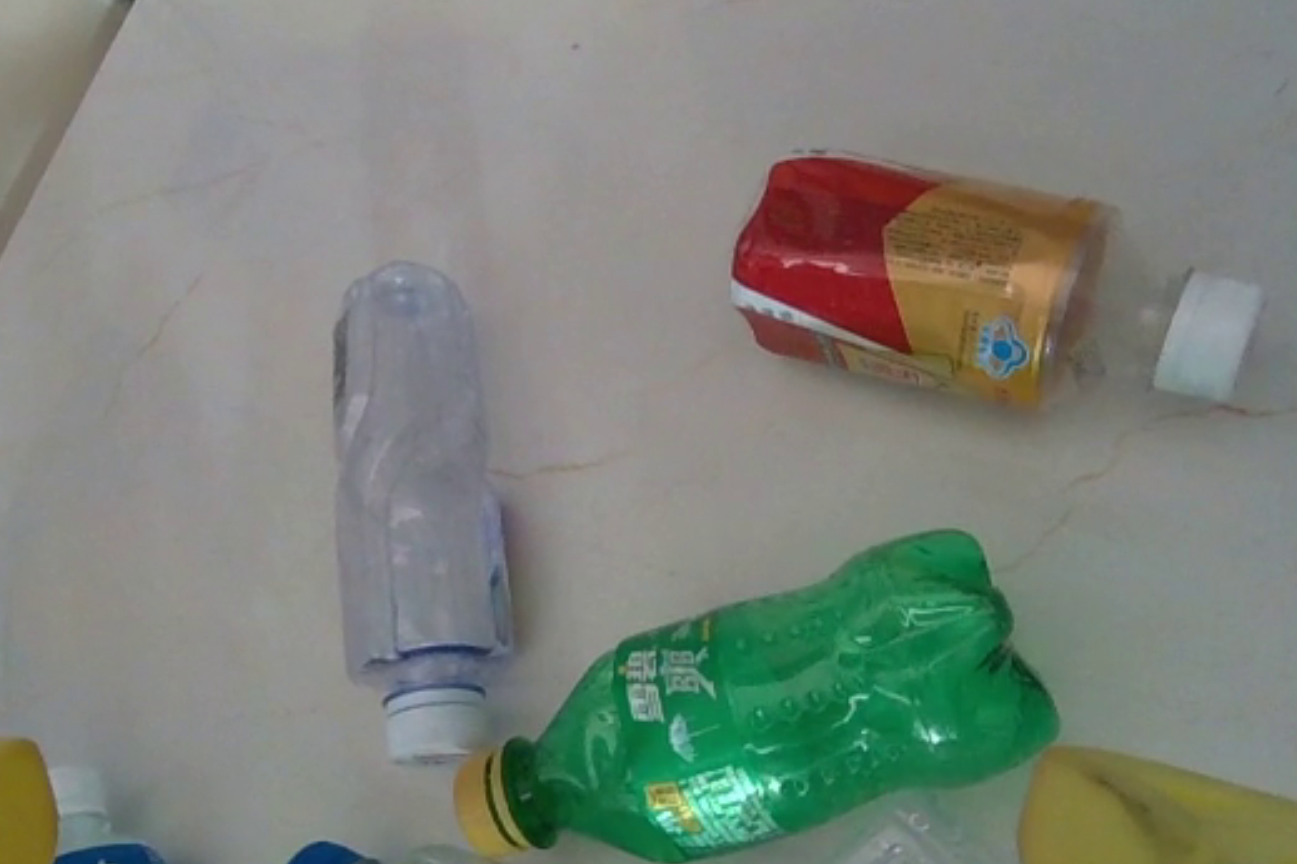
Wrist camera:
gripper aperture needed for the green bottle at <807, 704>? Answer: 5.7cm.
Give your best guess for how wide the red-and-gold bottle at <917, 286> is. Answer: 5.8cm.
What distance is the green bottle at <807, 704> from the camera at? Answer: 23.3cm.
